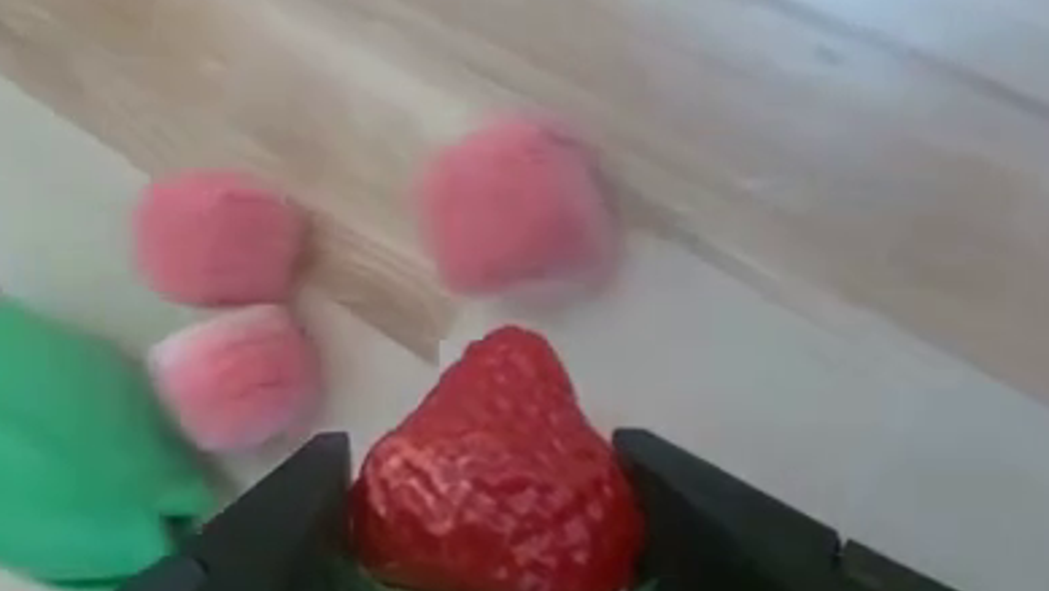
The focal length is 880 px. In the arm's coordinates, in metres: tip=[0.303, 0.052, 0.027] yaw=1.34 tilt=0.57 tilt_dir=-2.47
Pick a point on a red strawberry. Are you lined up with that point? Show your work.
Red strawberry: pixel (494, 514)
Where the gripper would land: (485, 462)
Error right in the picture ≈ 0.008 m
Error up in the picture ≈ -0.001 m
Picture right, in the arm's axes = (cos(yaw), sin(yaw)) = (cos(1.34), sin(1.34)) = (0.229, 0.973)
Picture up, in the arm's axes = (-sin(yaw), cos(yaw)) = (-0.973, 0.229)
Move = error right × picture right + error up × picture up = 0.008 × (0.229, 0.973) + (-0.001) × (-0.973, 0.229) = (0.003, 0.008) m
Goal = tip + move = (0.303, 0.052) + (0.003, 0.008) = (0.306, 0.060) m
Length of the move = √(0.003² + 0.008²) = 0.009 m
Lined up (within 0.02 m)? 0.009 < 0.02, so yes
